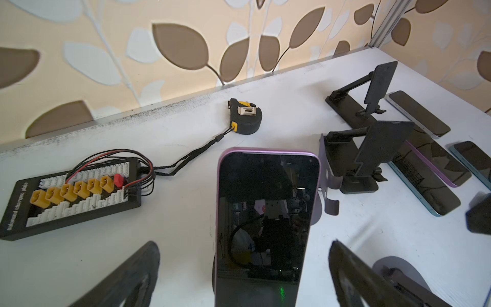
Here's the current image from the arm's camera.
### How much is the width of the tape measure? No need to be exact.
2 in

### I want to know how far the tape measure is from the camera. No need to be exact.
12 in

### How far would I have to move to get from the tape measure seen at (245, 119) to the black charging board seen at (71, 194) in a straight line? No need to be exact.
10 in

